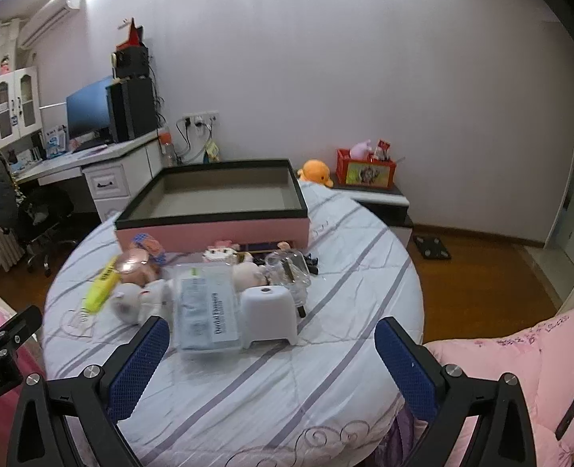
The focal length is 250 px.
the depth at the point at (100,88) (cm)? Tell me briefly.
The estimated depth of the point at (100,88) from the camera is 104.0 centimetres.

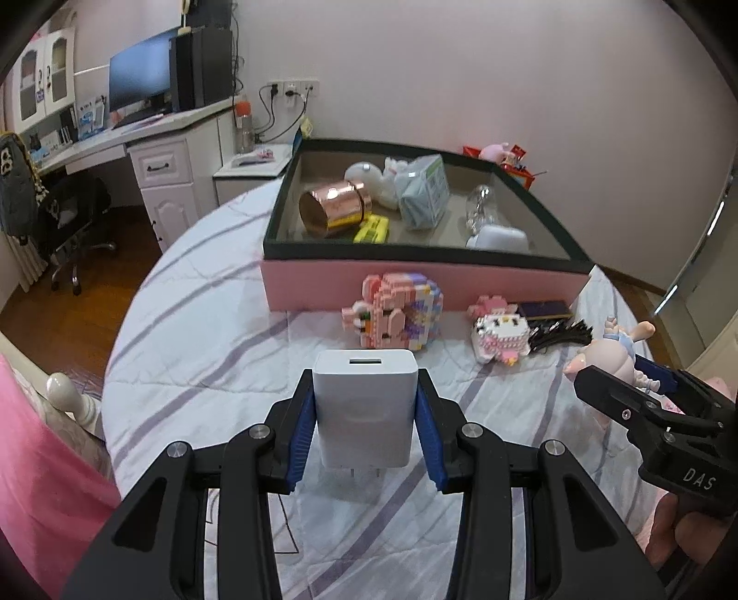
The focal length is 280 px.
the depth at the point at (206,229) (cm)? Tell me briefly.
The estimated depth of the point at (206,229) from the camera is 25.3 centimetres.

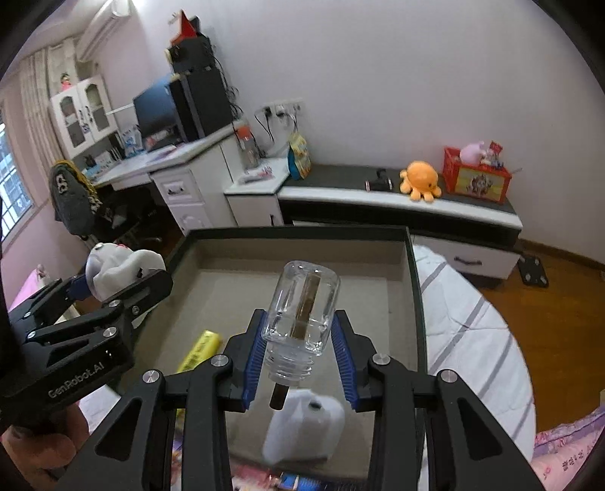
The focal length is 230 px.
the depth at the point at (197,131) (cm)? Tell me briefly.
The estimated depth of the point at (197,131) from the camera is 94.9 centimetres.

